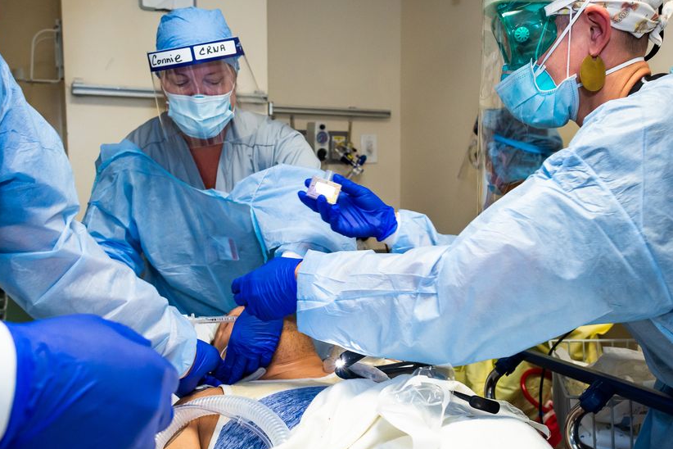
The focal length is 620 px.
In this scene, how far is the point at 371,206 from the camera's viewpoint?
1.70 meters

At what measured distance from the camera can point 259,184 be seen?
191cm

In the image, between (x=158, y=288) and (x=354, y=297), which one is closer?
(x=354, y=297)

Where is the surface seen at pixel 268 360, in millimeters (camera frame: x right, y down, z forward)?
(-172, 343, 1541)

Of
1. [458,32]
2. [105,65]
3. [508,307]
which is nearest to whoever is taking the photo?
[508,307]

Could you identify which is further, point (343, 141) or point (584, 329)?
point (343, 141)

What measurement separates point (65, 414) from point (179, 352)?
77cm

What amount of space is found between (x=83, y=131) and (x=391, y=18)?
1898 millimetres

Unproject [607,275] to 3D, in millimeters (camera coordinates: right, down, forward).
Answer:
(408, 78, 946)

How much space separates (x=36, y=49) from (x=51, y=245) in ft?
7.24

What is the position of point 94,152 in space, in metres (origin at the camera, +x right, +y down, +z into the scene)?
(-0.97, -0.29, 2.45)

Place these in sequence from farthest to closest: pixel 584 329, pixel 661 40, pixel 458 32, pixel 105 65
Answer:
1. pixel 458 32
2. pixel 105 65
3. pixel 584 329
4. pixel 661 40

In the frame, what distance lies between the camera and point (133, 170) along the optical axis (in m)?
1.90

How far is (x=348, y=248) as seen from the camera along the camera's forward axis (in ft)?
6.35

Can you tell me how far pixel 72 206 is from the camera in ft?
3.58

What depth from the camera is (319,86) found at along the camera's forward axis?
3365 millimetres

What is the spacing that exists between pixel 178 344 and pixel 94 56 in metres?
1.52

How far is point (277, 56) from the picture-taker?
325 cm

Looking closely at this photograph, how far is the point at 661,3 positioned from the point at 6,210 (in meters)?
1.28

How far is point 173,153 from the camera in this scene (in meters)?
2.06

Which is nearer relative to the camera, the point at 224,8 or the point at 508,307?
the point at 508,307

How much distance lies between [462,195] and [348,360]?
1.94 m

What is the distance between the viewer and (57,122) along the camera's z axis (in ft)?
9.58
